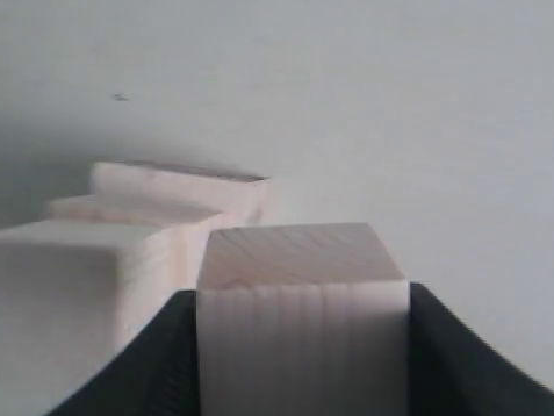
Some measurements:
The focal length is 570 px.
- I'd like the distance from the camera to pixel 57,235.
A: 33 centimeters B: 57 centimeters C: 19 centimeters
- C
- I'd like the distance from the camera to pixel 283,414.
A: 3 centimeters B: 10 centimeters C: 19 centimeters D: 6 centimeters
- B
- I'd like the distance from the camera to pixel 191,184.
A: 28 centimeters B: 40 centimeters
- A
- I'd like the distance from the camera to pixel 9,288.
A: 13 centimeters B: 18 centimeters
- B
- I'd like the distance from the camera to pixel 465,173.
A: 34 centimeters B: 59 centimeters
- A
- I'd like the distance from the camera to pixel 347,413.
A: 13 centimeters B: 22 centimeters C: 7 centimeters D: 39 centimeters
- C
